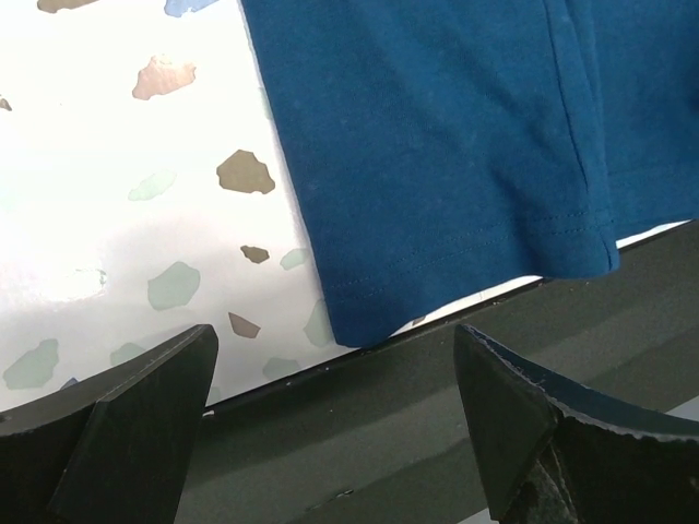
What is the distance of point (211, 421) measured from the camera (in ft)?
0.533

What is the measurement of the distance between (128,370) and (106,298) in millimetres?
52

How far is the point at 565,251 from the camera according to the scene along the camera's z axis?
167 millimetres

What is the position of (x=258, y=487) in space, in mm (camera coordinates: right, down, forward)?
(-41, 92, 175)

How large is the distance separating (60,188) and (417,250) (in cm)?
12.4

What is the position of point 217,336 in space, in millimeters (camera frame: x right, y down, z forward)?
(-51, 26, 157)

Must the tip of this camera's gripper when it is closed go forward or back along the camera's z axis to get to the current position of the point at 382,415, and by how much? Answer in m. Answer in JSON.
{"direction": "forward", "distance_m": 0.039}

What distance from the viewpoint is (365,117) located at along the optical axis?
0.499 ft

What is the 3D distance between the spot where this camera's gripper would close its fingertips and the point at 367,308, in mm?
25

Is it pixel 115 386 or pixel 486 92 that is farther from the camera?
pixel 486 92

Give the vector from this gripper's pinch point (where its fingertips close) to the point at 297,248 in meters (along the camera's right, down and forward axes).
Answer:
(-0.014, -0.031, 0.011)

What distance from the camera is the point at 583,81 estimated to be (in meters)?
0.158

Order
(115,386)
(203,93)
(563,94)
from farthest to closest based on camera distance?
(563,94) → (203,93) → (115,386)

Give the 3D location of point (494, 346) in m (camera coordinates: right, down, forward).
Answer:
(0.039, 0.023, 0.120)

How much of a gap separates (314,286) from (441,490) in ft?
0.410

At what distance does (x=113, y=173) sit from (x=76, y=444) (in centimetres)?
9.0

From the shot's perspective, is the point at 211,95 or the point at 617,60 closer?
the point at 211,95

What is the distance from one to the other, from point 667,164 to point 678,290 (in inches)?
2.94

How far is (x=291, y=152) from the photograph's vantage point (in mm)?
147

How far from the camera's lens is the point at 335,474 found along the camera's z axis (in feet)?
0.608

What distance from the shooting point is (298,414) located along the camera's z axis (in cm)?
17.4

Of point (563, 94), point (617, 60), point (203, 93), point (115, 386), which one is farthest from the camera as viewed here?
point (617, 60)

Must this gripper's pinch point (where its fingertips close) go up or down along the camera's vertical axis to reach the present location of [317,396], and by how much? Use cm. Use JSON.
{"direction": "down", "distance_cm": 3.0}

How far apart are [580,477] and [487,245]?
0.392 ft

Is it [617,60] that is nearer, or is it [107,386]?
[107,386]

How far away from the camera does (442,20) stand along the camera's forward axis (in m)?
0.151

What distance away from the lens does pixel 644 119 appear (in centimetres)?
19.6
